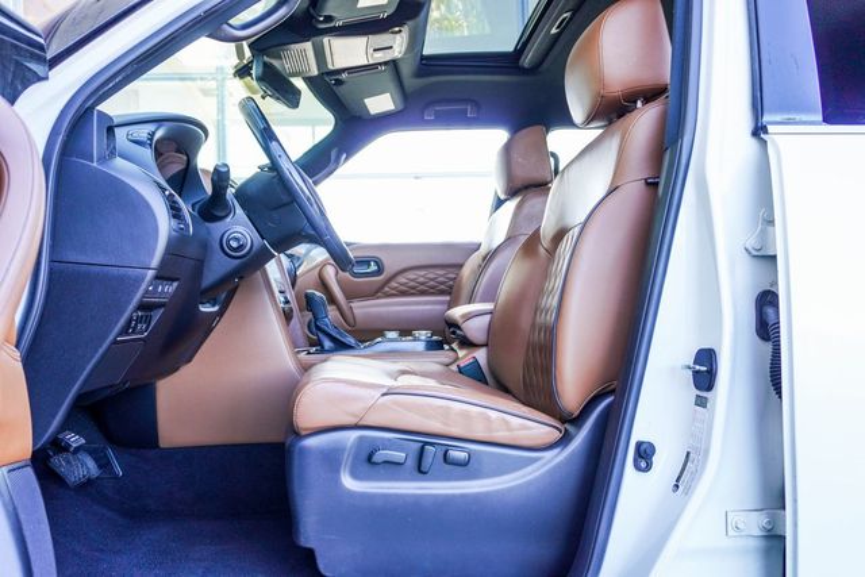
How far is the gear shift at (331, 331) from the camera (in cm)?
168.0
